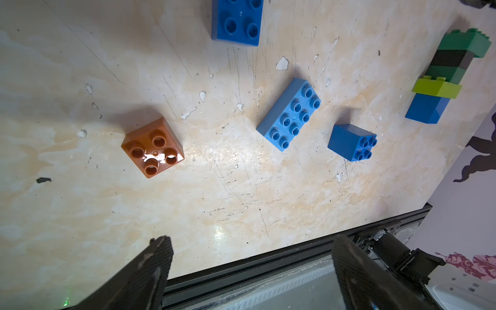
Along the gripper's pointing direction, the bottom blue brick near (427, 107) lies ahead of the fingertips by 0.201 metres.
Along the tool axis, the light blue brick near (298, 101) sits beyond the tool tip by 0.105 metres.
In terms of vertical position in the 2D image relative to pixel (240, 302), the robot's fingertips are further up.
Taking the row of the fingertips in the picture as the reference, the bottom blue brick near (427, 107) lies above it.
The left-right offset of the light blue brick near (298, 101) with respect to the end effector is 0.047 metres to the right.
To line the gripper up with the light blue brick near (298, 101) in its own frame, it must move 0.051 metres up.
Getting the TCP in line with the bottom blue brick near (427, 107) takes 0.273 metres to the right and 0.022 metres up.
